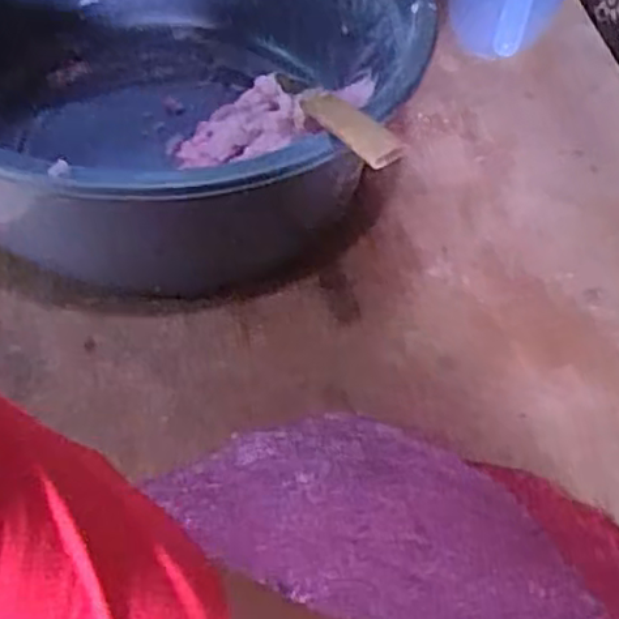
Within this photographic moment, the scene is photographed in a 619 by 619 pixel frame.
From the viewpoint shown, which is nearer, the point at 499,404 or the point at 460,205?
the point at 499,404

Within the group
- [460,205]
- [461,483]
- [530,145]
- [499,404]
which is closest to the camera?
[461,483]

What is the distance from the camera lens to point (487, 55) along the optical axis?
86.9 centimetres

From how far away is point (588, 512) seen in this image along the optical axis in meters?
0.604

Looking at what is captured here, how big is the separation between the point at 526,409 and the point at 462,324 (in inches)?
3.43

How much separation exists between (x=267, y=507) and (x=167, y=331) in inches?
6.20

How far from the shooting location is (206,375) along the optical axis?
0.651m

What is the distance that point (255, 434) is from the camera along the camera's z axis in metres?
0.604

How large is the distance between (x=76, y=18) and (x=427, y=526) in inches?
21.51

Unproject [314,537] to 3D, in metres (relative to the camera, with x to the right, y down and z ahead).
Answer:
(0.004, 0.144, 0.573)

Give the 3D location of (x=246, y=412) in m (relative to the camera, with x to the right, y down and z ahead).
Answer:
(-0.045, 0.073, 0.645)

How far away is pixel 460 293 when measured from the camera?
0.713 m

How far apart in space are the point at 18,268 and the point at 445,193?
35.2cm

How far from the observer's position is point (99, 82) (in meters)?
0.816

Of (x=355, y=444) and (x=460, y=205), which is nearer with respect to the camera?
(x=355, y=444)

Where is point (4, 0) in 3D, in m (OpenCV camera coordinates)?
(-0.258, -0.263, 0.763)

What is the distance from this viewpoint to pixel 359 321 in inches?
27.62

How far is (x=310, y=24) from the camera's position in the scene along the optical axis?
807mm

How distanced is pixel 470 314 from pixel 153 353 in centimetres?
24.7

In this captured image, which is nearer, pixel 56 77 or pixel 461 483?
pixel 461 483

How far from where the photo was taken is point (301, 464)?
1.956 feet

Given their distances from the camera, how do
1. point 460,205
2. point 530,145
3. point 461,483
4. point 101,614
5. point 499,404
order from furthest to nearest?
point 530,145 > point 460,205 > point 499,404 > point 461,483 > point 101,614

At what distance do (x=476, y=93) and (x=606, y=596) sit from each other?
0.503 m
